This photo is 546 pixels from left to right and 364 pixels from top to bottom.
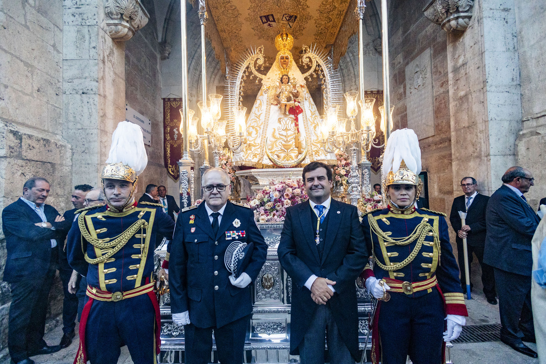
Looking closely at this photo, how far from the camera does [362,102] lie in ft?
12.6

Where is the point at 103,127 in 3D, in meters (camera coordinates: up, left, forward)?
(0.79, 2.44, 4.15)

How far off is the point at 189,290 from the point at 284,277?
1280mm

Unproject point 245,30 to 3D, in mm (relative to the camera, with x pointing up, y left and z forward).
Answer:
(3157, 582, 5969)

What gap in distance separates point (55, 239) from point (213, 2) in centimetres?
448

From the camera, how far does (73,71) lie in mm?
4035

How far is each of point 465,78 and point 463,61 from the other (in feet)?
0.92

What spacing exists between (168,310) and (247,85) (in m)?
8.21

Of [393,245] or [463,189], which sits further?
[463,189]

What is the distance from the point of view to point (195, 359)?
1960 mm

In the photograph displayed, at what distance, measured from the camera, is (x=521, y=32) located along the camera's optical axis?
413 cm

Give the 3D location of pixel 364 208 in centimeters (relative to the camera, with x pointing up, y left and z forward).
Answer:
(-33, -112, 351)

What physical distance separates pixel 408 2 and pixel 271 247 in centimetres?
679

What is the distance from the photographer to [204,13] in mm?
4113

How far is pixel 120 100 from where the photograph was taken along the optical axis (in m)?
4.57

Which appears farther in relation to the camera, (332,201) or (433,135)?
(433,135)

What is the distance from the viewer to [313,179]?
2006 mm

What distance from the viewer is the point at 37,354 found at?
116 inches

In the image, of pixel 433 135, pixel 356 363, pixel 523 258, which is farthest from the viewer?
pixel 433 135

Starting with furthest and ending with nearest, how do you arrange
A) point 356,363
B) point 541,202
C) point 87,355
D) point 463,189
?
point 463,189
point 541,202
point 356,363
point 87,355

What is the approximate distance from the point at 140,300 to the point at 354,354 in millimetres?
1489

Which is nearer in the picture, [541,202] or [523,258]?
[523,258]

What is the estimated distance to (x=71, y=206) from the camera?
400 cm
